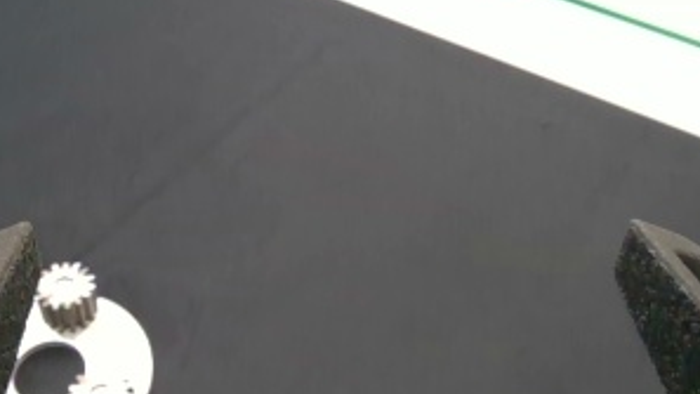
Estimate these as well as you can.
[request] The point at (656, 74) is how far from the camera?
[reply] ~81.2 centimeters
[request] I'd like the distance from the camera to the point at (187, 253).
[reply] ~58.6 centimeters
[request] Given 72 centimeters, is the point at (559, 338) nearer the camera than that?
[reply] yes
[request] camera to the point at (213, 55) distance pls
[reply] ~76.8 centimeters
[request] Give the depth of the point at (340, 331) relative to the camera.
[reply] ~54.9 centimeters
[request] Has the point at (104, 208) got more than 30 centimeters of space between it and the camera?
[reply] yes
